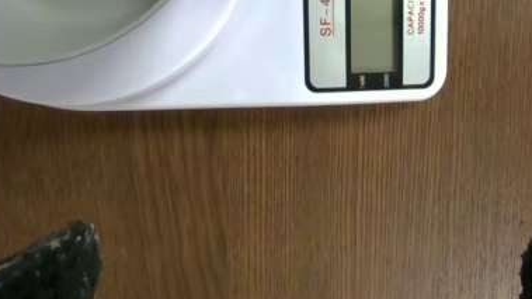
### How far should the fingers shift up or down, in the wrist frame, to be in line with the small white digital kitchen scale near (298, 23)? Answer in a sentence.
Move 0.017 m up.

### What lateral offset do the fingertips have to make up to be aligned with the small white digital kitchen scale near (298, 23)? Tell me briefly.
From here, 0.008 m left.

